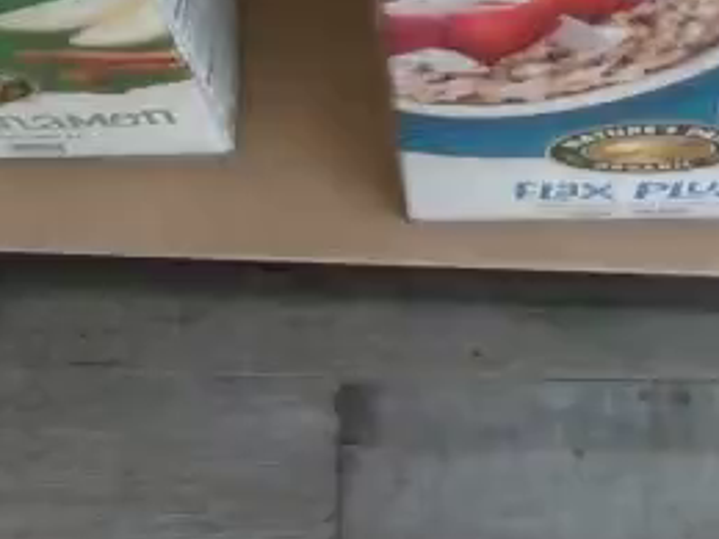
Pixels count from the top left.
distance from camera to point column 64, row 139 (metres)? 0.465 metres
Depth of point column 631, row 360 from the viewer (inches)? 21.7 inches
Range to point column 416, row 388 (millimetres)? 557 millimetres
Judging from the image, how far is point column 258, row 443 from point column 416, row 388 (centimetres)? 5.6 centimetres
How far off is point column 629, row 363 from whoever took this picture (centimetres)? 55.2 centimetres
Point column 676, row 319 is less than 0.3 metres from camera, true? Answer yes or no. no
